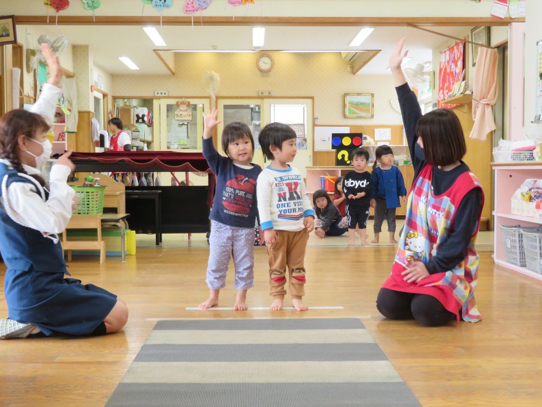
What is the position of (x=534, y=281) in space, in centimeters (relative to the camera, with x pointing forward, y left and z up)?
(353, -170, -50)

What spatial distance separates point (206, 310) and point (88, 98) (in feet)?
22.8

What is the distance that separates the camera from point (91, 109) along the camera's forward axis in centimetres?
889

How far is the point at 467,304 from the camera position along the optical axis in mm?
2498

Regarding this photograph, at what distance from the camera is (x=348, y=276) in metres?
3.72

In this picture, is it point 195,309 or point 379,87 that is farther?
point 379,87

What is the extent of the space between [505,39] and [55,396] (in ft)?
20.5

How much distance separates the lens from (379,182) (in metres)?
5.68

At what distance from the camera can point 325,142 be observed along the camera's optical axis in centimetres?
1105

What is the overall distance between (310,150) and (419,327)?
28.8 feet

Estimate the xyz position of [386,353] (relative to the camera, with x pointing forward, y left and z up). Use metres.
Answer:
(2.04, -0.43, -0.56)

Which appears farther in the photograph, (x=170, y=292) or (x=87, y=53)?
(x=87, y=53)

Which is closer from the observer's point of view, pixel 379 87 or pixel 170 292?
pixel 170 292

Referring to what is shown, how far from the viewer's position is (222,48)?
8.70 m

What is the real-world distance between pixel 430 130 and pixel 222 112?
29.4 feet

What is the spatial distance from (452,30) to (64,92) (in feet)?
18.7

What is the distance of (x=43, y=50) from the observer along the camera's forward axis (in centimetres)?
227

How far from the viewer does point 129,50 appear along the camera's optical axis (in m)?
8.70

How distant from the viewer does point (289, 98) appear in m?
11.1

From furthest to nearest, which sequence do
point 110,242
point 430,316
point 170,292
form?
point 110,242 > point 170,292 > point 430,316

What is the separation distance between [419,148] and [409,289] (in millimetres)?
645

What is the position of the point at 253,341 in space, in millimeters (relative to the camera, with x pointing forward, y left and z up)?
(2171, 68, -545)

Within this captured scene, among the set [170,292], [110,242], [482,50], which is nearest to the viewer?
[170,292]
